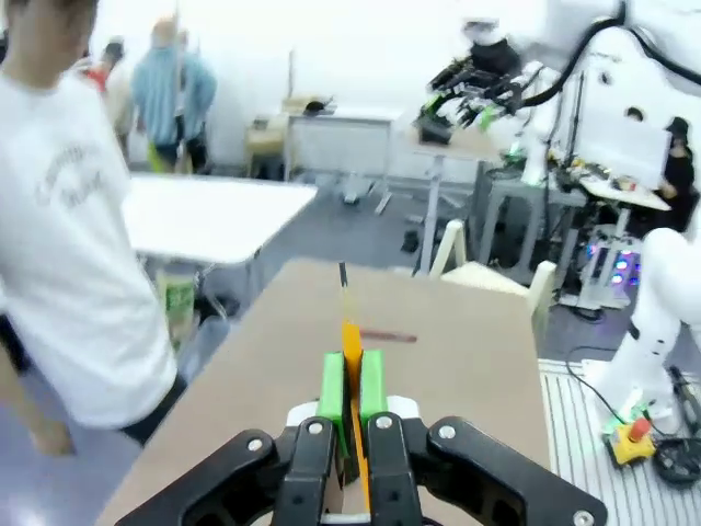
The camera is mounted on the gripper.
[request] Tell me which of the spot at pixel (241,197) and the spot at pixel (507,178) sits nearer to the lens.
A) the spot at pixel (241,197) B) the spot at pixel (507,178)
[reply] A) the spot at pixel (241,197)
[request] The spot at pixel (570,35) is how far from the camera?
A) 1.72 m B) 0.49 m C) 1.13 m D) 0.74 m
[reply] B) 0.49 m
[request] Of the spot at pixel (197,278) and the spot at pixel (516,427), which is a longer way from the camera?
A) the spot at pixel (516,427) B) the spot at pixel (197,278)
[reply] B) the spot at pixel (197,278)
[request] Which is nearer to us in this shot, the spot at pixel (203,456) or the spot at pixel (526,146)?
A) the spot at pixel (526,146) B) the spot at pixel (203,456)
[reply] B) the spot at pixel (203,456)
